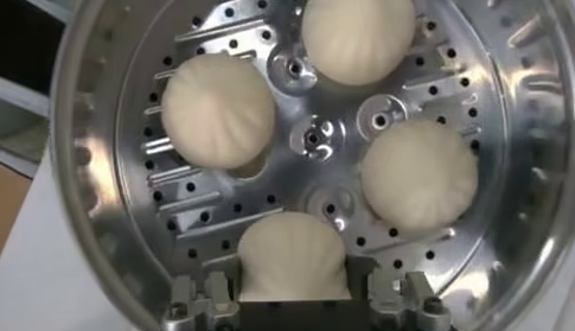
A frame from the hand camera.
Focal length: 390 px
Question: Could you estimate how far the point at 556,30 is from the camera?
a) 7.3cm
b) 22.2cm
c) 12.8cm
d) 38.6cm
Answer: b)

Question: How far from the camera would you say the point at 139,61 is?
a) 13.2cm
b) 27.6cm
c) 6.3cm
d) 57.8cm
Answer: b)

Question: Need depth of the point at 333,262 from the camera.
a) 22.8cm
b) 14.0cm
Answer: a)

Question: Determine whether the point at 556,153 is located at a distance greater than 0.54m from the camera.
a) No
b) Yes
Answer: a)

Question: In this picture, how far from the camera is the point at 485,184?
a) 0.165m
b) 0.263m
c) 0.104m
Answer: b)

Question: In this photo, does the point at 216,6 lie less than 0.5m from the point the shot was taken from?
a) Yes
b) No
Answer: a)

